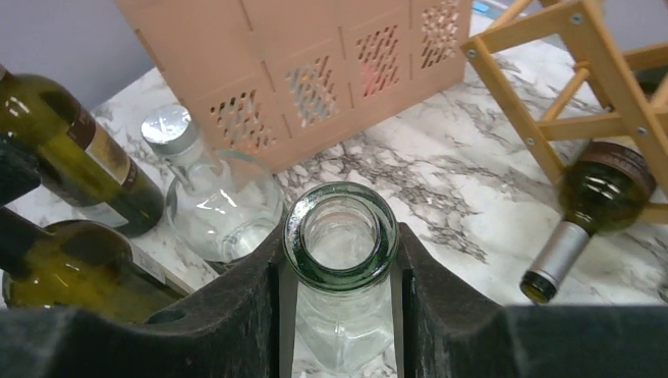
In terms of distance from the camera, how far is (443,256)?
0.456 m

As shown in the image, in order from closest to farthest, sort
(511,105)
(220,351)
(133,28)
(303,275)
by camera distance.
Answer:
(220,351) < (303,275) < (133,28) < (511,105)

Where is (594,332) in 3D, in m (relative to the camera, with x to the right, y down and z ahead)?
(0.019, 0.011, 0.032)

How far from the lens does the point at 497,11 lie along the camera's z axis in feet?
2.093

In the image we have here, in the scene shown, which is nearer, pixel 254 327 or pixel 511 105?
pixel 254 327

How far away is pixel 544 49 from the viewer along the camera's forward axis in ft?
1.922

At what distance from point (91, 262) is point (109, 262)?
1.1 centimetres

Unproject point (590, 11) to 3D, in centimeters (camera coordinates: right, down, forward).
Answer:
(17.4, -12.0, 28.3)

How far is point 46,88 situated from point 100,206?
12.8 cm

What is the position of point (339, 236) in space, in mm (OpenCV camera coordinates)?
(2, 14, 127)

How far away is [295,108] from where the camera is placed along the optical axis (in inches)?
18.60

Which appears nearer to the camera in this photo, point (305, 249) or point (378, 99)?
point (305, 249)

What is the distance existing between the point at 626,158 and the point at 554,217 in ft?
0.393

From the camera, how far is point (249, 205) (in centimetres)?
35.6

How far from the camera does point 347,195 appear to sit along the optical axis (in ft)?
0.401

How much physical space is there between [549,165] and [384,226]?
1.162 feet

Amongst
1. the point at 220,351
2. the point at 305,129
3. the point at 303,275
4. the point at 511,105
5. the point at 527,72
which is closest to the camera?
the point at 220,351

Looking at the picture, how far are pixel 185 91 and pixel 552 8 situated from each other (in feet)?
1.003

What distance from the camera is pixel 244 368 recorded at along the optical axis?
81 mm

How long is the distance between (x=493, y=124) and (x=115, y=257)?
43.1cm

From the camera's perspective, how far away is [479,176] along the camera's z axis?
49.7 cm

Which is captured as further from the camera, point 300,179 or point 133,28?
point 300,179

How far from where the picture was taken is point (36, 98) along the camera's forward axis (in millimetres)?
371
